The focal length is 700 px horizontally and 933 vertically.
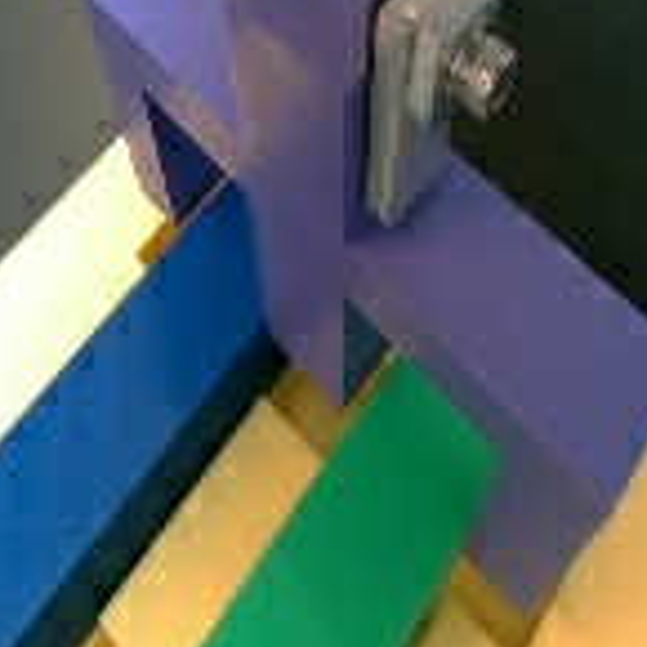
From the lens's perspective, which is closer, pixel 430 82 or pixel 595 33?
pixel 430 82

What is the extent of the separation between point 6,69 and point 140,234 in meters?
0.161

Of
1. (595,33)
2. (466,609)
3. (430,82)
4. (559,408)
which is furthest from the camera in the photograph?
(595,33)

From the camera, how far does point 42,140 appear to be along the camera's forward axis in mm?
332

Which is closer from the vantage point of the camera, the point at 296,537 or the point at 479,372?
the point at 479,372

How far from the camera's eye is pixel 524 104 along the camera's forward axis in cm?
29.6

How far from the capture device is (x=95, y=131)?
1.095ft

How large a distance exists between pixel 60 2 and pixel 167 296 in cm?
22.7

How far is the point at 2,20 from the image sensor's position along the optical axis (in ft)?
1.193

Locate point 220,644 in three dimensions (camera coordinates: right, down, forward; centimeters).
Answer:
(-2.5, 5.8, 17.2)

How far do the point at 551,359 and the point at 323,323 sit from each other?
0.194 feet

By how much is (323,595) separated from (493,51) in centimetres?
10.9

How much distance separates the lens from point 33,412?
0.193m

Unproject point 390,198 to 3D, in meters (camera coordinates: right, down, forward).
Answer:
(0.013, -0.019, 0.138)

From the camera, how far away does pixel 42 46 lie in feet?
1.167

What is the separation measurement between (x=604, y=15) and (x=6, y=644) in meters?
0.250

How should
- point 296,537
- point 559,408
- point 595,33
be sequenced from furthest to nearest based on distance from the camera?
point 595,33 → point 296,537 → point 559,408

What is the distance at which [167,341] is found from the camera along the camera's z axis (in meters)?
0.201

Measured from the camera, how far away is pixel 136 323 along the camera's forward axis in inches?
8.01

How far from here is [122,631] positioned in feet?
0.642

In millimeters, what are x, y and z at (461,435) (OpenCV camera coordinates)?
(37, 22, 193)

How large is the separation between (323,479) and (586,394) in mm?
75

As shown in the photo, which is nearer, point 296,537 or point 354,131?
point 354,131
